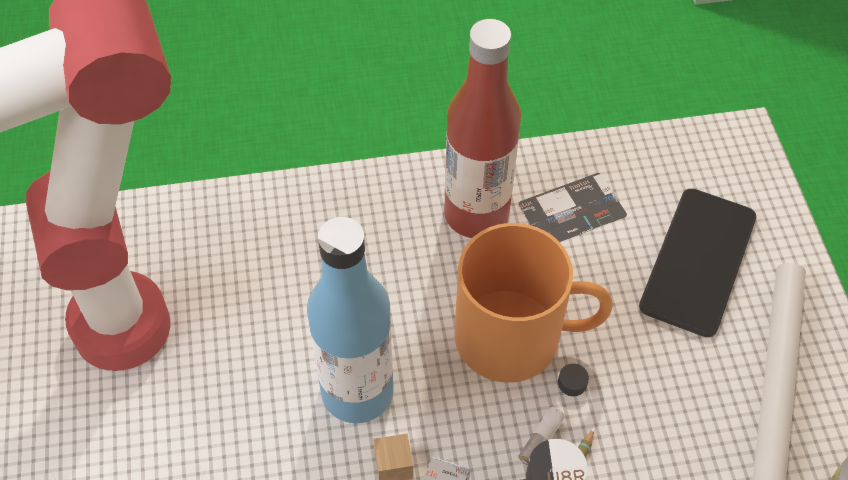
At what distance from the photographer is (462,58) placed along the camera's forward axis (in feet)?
7.068

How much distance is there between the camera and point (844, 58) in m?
2.158

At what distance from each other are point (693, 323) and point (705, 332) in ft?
0.041

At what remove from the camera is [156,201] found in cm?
102.2

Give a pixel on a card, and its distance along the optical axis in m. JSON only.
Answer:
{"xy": [573, 208], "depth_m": 1.019}

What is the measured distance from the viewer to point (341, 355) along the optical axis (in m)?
0.804

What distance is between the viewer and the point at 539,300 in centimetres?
95.7

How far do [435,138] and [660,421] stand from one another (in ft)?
3.943

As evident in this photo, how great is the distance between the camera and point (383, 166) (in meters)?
1.045

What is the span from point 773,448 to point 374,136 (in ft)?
4.221

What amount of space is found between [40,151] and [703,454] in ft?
4.921

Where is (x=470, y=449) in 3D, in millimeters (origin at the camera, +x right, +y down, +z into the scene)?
(37, 167, 891)

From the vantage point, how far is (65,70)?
2.178 feet

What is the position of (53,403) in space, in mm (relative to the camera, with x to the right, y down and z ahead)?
(-303, 134, 912)

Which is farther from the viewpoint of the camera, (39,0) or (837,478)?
(39,0)

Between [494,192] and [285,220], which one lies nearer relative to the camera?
[494,192]

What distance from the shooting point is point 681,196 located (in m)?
1.019

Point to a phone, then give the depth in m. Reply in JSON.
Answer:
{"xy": [698, 262], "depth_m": 0.979}
